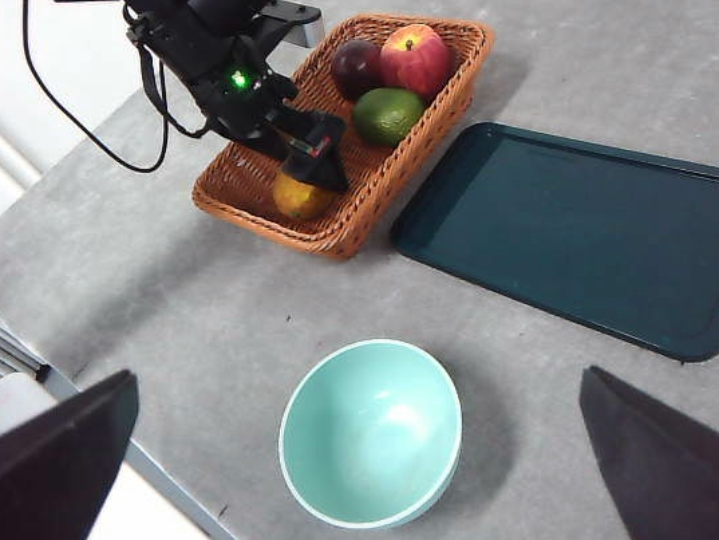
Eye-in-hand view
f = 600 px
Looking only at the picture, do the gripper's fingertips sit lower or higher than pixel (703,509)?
higher

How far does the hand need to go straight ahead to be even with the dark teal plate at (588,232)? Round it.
34 centimetres

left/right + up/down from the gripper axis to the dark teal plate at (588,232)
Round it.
right: 18 centimetres, then down: 9 centimetres

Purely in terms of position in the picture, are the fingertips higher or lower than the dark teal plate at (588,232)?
lower

